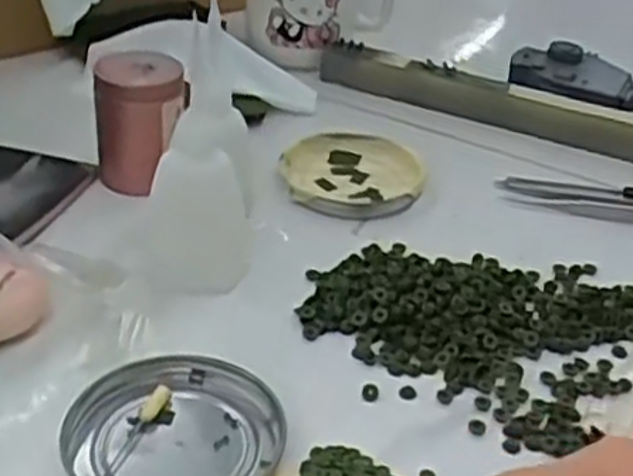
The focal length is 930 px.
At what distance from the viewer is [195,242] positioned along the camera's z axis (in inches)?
16.80

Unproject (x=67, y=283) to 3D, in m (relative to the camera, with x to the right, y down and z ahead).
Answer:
(-0.102, 0.019, 0.390)

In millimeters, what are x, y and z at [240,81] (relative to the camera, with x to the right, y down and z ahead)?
(-48, -100, 600)

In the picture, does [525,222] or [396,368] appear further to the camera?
[525,222]

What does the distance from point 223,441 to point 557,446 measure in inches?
5.14

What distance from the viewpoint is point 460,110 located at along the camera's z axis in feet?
2.004

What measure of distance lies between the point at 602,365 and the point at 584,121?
214mm

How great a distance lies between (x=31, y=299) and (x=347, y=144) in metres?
0.229

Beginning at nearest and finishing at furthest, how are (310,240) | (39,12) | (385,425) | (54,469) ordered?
(54,469), (385,425), (310,240), (39,12)

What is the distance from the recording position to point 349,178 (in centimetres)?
53.0

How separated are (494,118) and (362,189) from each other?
5.40 inches

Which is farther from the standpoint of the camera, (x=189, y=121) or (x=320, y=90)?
(x=320, y=90)

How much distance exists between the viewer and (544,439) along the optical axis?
1.201 feet

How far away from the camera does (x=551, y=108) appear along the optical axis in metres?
0.584

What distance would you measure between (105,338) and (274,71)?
27.8 centimetres

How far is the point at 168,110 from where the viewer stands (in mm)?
475

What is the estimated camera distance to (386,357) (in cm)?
40.2

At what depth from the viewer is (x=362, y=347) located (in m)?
0.407

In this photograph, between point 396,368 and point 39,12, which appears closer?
point 396,368

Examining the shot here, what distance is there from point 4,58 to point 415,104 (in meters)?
0.276

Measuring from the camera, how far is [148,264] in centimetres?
43.5

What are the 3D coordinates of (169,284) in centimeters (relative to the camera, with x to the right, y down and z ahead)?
(-6.7, 2.1, 43.4)

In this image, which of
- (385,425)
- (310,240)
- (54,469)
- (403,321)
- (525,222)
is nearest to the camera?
(54,469)
